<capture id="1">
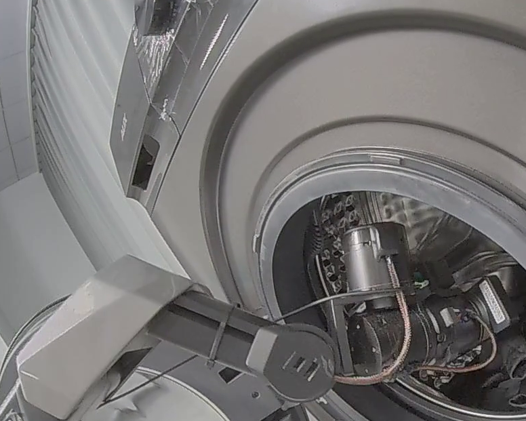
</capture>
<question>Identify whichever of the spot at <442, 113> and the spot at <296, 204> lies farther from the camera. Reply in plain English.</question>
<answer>That's the spot at <296, 204>.</answer>
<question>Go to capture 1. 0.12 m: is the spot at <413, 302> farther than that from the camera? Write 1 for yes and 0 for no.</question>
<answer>1</answer>
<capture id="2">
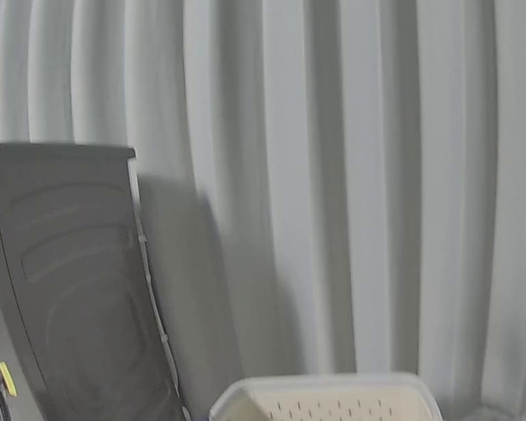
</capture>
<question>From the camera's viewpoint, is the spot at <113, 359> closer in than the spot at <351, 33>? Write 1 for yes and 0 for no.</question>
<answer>1</answer>
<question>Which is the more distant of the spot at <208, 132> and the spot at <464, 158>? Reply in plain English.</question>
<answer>I think the spot at <208, 132>.</answer>
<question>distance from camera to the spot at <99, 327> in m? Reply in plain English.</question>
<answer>0.690 m or so.</answer>
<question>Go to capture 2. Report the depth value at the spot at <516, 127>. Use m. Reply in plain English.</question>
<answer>Roughly 0.751 m.</answer>
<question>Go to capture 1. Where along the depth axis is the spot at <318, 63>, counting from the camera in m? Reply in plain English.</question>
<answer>Close to 0.195 m.</answer>
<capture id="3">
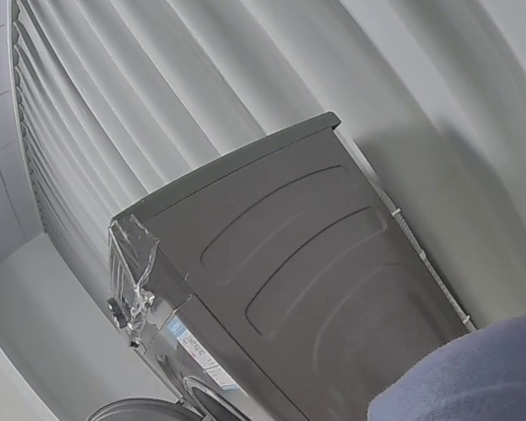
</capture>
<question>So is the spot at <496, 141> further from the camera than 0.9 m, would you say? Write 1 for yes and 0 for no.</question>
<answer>0</answer>
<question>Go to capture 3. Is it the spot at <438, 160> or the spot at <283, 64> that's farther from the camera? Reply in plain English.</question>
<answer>It would be the spot at <283, 64>.</answer>
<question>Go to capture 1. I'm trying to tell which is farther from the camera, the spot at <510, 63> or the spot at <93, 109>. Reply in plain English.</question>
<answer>the spot at <93, 109></answer>
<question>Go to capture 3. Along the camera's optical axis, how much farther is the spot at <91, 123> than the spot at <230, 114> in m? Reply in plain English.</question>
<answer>The gap is 0.685 m.</answer>
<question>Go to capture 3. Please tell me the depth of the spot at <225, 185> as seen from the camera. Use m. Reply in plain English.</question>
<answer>The camera is 0.486 m from the spot at <225, 185>.</answer>
